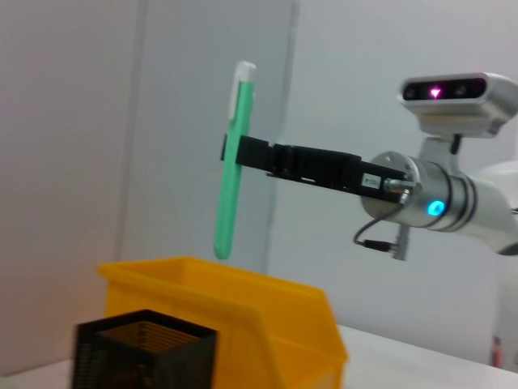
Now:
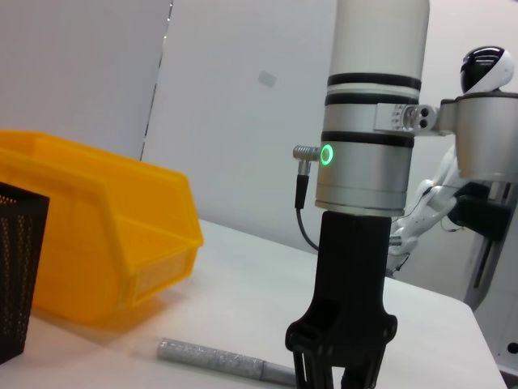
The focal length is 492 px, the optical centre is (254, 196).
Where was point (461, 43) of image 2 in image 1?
out of view
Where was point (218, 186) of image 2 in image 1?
[344, 288]
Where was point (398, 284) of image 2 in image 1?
out of view
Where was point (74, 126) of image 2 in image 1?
[210, 244]
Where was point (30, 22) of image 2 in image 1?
[174, 161]
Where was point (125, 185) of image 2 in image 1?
[267, 302]
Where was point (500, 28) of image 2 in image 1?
out of view
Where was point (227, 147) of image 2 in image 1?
[349, 248]
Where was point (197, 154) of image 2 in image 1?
[319, 257]
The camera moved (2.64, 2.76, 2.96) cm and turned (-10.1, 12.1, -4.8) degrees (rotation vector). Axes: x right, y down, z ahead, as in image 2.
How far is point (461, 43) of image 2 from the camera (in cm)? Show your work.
In image 1: out of view, so can't triangulate
Depth ≈ 221.6 cm
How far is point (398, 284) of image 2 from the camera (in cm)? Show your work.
In image 1: out of view, so can't triangulate
Depth ≈ 74.6 cm
